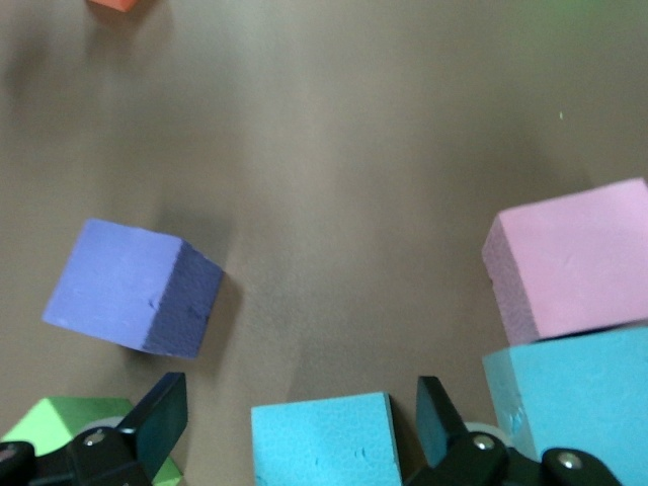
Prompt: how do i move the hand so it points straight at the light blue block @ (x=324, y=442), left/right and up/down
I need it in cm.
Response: Right 0.9cm, then down 1.6cm

